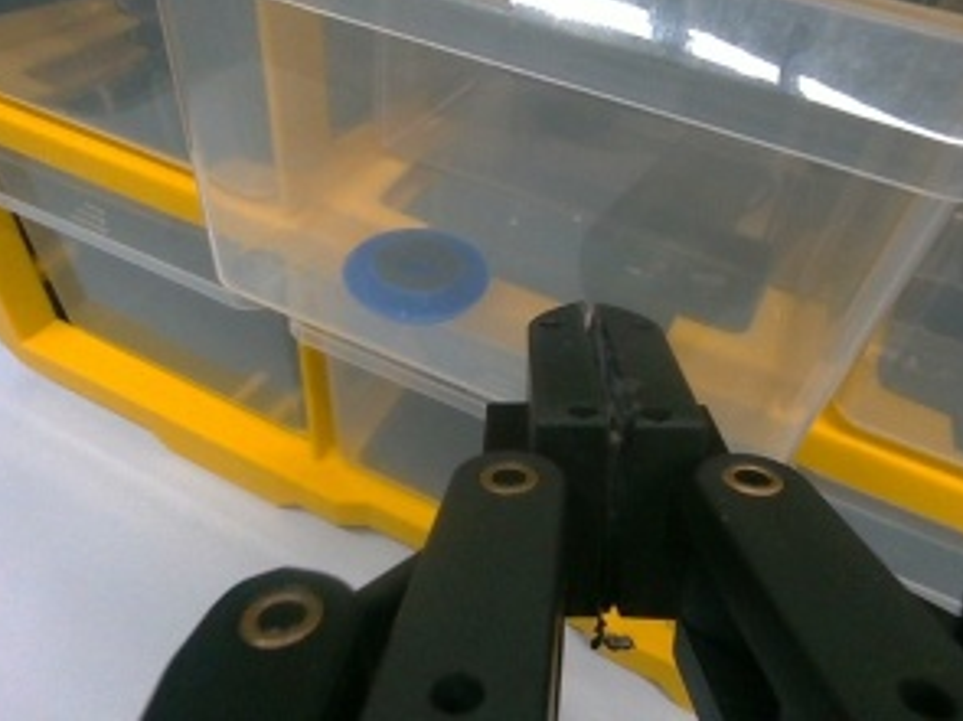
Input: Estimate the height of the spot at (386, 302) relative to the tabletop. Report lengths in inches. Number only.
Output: 4.4
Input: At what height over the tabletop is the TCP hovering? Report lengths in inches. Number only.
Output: 5.6
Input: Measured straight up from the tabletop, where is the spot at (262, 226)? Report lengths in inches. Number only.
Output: 4.6
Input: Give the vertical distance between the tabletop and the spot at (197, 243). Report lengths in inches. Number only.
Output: 4.0
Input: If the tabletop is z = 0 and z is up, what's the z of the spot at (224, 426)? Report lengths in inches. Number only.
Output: 0.9
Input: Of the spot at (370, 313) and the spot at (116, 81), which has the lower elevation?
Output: spot at (370, 313)
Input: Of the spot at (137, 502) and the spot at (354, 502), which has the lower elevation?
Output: spot at (137, 502)
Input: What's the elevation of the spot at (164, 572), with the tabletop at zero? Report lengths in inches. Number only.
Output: 0.0
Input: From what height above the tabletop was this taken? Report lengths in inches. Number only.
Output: 8.7
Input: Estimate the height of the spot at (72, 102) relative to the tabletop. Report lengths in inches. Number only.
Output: 5.0
